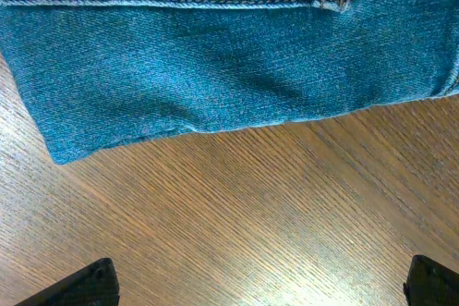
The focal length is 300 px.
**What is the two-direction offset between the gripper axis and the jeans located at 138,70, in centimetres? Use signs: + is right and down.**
-4.7, -5.5

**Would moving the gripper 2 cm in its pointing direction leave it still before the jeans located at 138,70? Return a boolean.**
True

